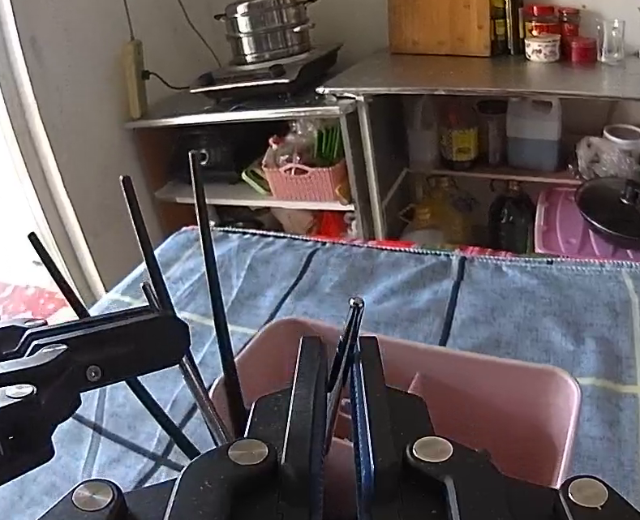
Input: Let me know the depth of the spot at column 327, row 231. Report lengths in inches. Answer in a sentence.
Output: It's about 62.0 inches away.
Input: Let me know the depth of the spot at column 597, row 329. Report lengths in inches. Answer in a sentence.
Output: The spot at column 597, row 329 sits about 14.5 inches away.
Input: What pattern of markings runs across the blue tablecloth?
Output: Dark and pale stripes
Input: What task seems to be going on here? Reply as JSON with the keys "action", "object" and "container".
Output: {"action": "placing or picking up", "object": "thin metallic utensil", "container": "pink plastic bin"}
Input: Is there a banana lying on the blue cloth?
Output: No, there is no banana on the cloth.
Input: Depth of the spot at column 173, row 504 from the viewer (inches)? Tell me briefly.
Output: 2.7 inches or so.
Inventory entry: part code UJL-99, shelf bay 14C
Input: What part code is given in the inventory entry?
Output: The part code is UJL-99.
